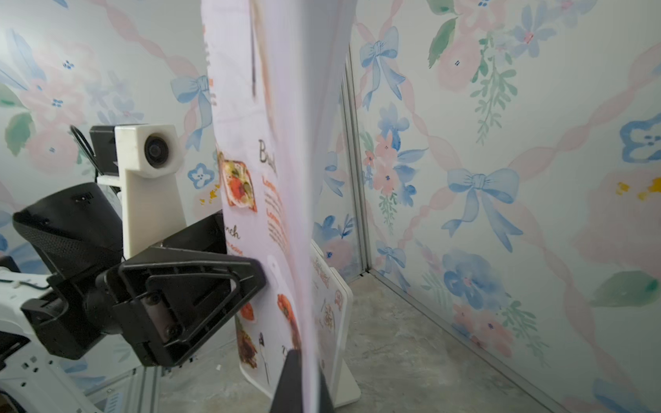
Can you tell how far the spot at 152,118 is from the camera? Reply in plain English. Looks like 59.6 cm.
closer to camera: the spot at 135,177 or the spot at 589,45? Reply in plain English. The spot at 135,177 sits closer.
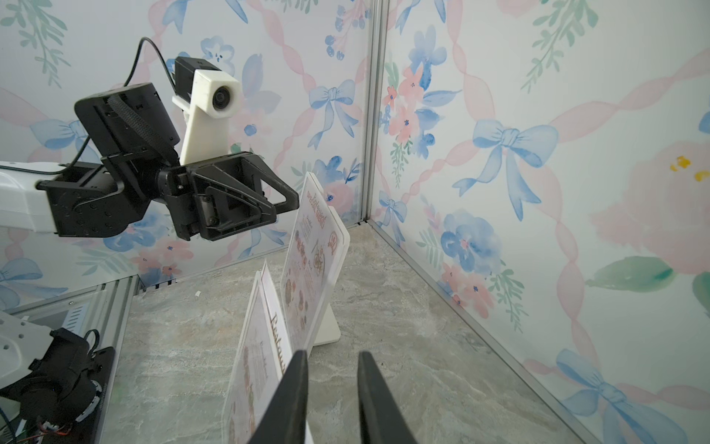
Can you tell how far the spot at 339,339 is from the camera? Reply in plain English. Looks like 54.1 cm.
closer to camera: the spot at 425,136 or the spot at 500,142? Reply in plain English. The spot at 500,142 sits closer.
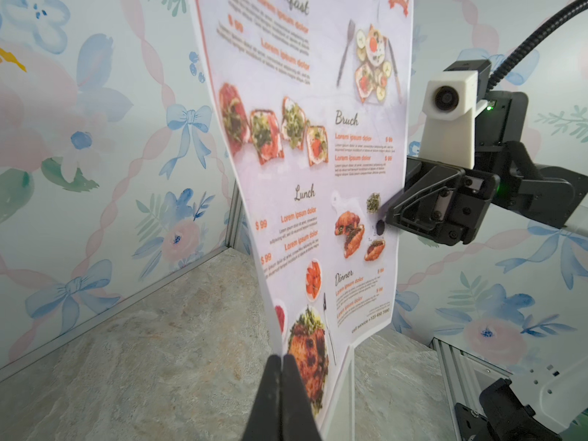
Can you tell how far the spot at 354,332 is from the camera? Reply in plain English. Looks like 20.6 cm.
closer to camera: the spot at 397,325 or the spot at 226,386? Reply in plain English. The spot at 226,386 sits closer.
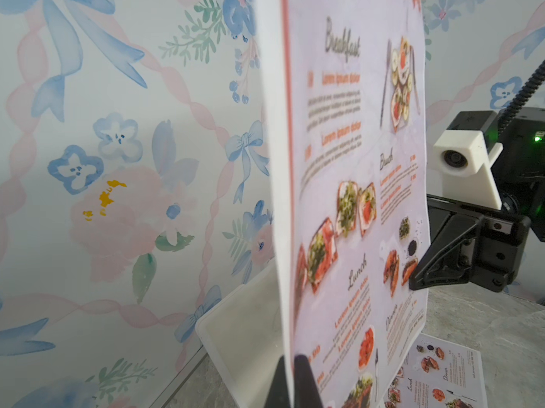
Can you tell how far the spot at 298,232 is from the camera? Reply in plain English. Looks like 8.0 cm.
closer to camera: the spot at 369,24 or the spot at 26,275? Reply in plain English. The spot at 369,24 sits closer.
